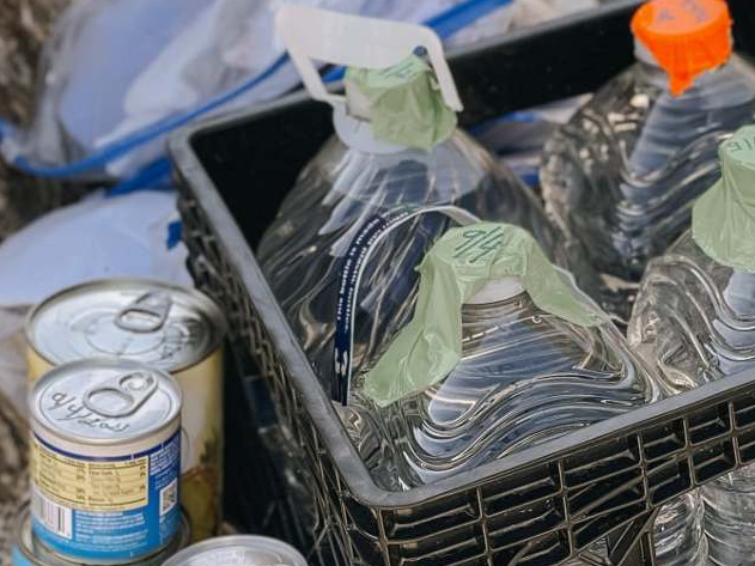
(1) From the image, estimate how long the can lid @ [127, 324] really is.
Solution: Approximately 0.08 meters.
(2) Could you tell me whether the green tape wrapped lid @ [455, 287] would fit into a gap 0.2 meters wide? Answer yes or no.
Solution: Yes.
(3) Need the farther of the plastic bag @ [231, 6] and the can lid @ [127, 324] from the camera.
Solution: The plastic bag.
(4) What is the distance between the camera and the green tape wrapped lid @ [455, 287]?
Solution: Approximately 1.02 meters.
